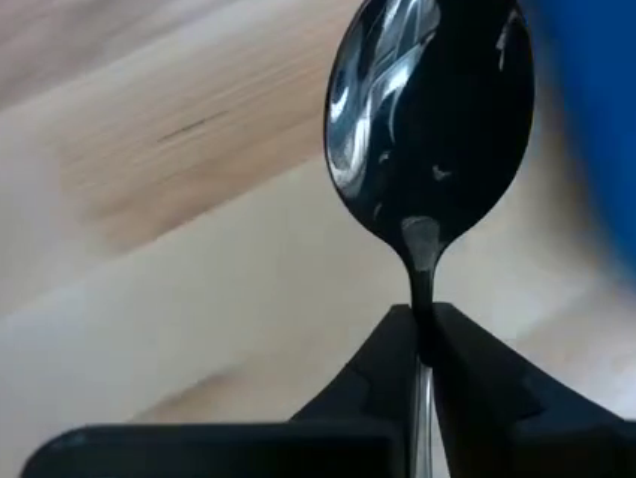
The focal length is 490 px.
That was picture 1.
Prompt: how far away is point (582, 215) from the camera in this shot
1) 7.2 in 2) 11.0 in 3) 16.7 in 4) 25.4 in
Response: 1) 7.2 in

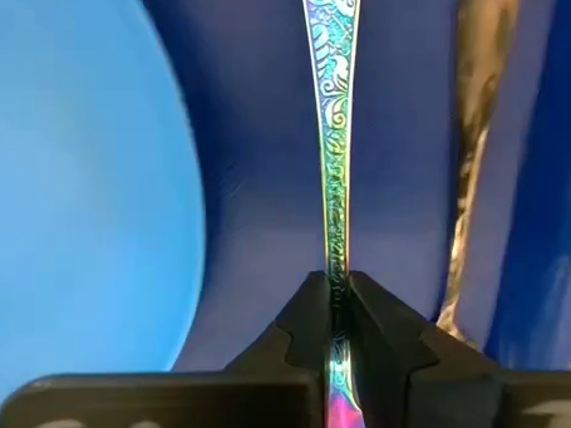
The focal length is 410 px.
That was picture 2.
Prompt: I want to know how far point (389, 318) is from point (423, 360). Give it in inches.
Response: 0.6 in.

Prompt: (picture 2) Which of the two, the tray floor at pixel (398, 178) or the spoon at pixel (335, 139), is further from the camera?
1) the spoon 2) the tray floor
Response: 2) the tray floor

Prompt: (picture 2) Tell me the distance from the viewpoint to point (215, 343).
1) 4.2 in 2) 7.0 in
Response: 2) 7.0 in

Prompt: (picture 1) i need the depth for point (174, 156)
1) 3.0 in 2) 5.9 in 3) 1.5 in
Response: 2) 5.9 in

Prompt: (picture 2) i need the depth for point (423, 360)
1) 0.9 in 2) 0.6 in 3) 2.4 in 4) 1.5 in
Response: 3) 2.4 in

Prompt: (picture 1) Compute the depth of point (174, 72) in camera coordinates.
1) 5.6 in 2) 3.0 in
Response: 1) 5.6 in

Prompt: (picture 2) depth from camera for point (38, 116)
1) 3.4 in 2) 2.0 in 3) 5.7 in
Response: 3) 5.7 in

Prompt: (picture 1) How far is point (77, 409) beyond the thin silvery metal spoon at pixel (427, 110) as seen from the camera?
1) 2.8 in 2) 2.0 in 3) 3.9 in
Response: 1) 2.8 in

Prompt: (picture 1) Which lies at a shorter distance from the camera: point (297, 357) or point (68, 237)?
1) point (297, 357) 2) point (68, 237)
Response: 2) point (68, 237)

